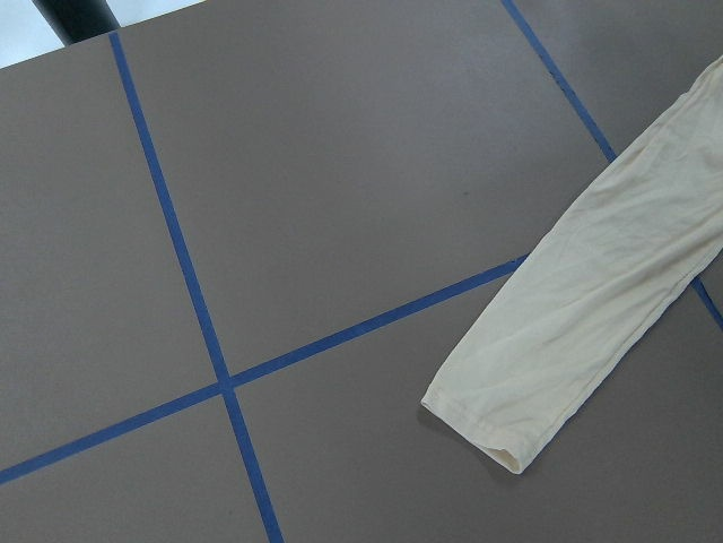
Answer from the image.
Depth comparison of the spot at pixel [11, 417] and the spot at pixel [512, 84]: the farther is the spot at pixel [512, 84].
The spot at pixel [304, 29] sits 0.547 m from the camera.
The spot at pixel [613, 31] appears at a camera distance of 0.542 m.
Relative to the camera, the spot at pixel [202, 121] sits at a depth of 0.511 m.
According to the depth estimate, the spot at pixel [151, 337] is 0.441 m from the camera.
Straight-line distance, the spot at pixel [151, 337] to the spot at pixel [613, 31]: 0.542 m.
